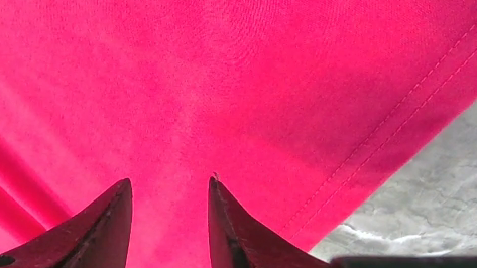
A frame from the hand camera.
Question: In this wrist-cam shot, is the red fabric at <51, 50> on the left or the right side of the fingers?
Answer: left

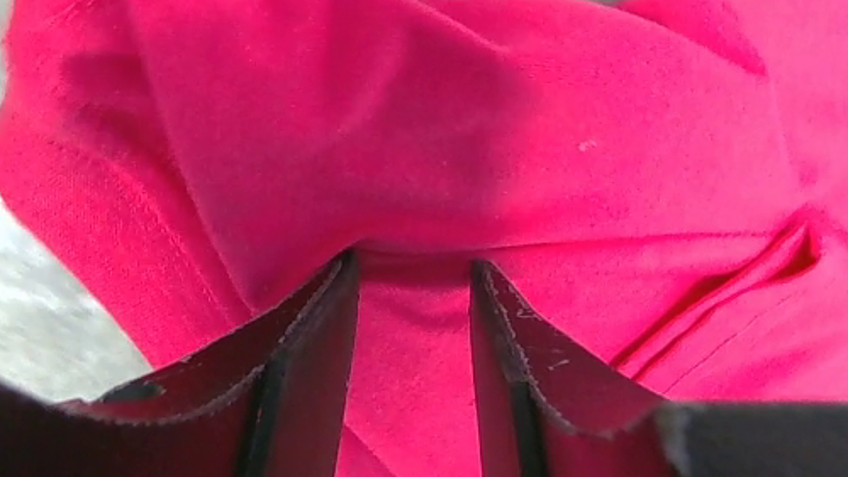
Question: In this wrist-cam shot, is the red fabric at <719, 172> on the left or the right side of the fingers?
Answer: right

